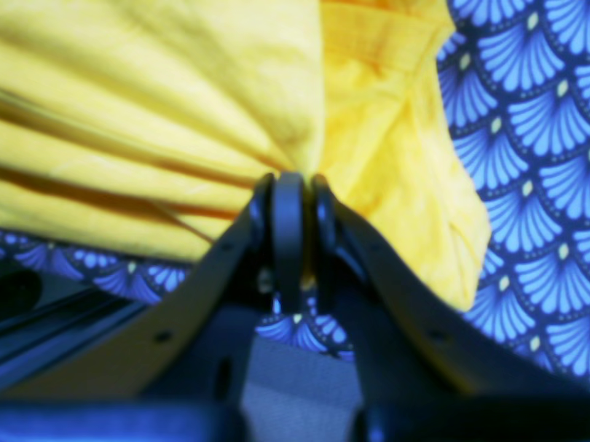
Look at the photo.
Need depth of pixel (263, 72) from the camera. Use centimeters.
approx. 11.5 centimeters
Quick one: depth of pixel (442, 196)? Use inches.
approx. 5.0 inches
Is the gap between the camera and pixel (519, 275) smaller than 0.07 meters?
no
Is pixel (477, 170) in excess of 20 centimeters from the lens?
no
